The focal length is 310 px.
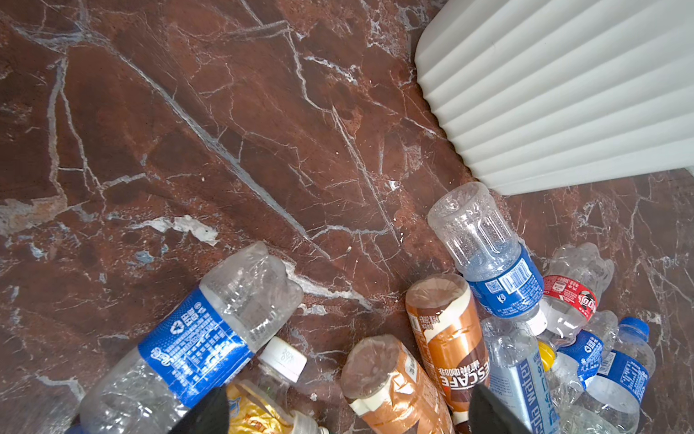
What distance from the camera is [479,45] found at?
0.261 metres

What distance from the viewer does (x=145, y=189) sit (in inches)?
8.63

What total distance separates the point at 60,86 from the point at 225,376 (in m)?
0.208

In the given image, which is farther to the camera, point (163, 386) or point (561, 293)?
point (561, 293)

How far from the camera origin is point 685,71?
17.8 cm

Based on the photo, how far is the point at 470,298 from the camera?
0.254 meters

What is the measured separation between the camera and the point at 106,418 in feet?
0.513

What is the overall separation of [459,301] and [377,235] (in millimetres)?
92

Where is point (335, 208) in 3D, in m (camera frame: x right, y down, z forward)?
(-0.010, -0.007, 0.282)

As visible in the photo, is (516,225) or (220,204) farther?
(516,225)

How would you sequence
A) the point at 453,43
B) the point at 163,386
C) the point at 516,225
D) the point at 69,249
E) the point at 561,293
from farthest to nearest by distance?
the point at 516,225 → the point at 561,293 → the point at 453,43 → the point at 69,249 → the point at 163,386

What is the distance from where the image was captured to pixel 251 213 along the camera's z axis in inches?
9.81

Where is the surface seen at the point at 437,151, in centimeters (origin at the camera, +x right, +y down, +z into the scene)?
(10.1, -6.8, 34.7)

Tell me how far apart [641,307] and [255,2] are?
2.264ft

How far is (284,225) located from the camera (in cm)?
25.9

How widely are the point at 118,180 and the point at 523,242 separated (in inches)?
16.82

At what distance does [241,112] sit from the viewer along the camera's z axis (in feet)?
0.844

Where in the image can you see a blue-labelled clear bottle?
(195, 350)
